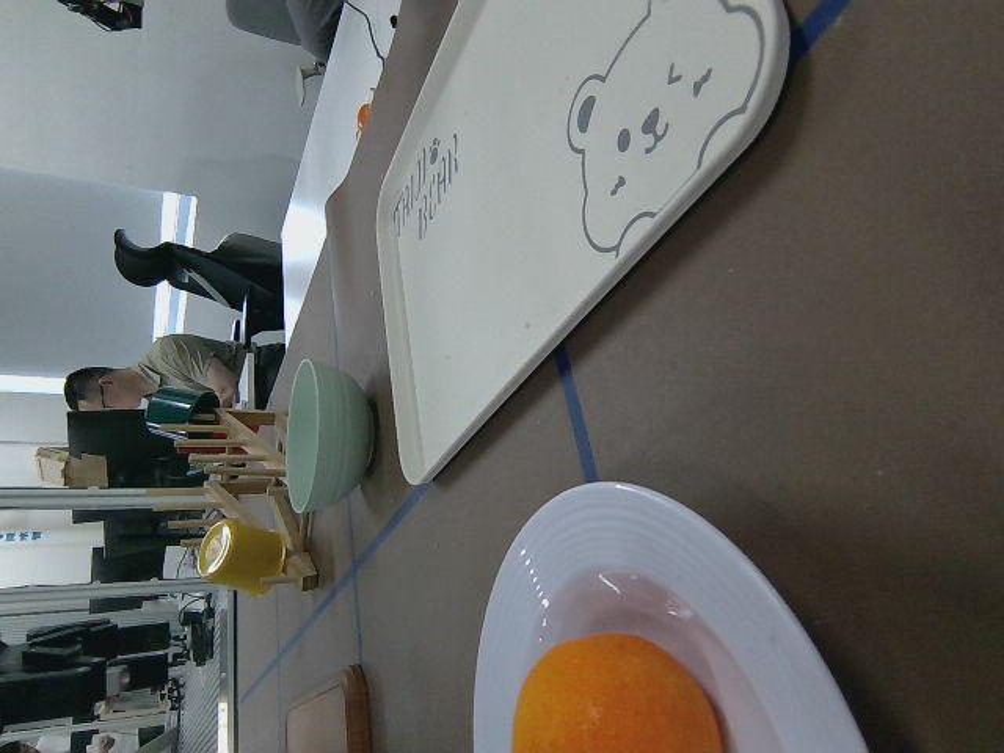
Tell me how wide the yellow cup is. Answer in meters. Probably around 0.066 m.
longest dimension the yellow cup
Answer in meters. 0.093 m end to end.
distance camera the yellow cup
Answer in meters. Roughly 0.778 m.
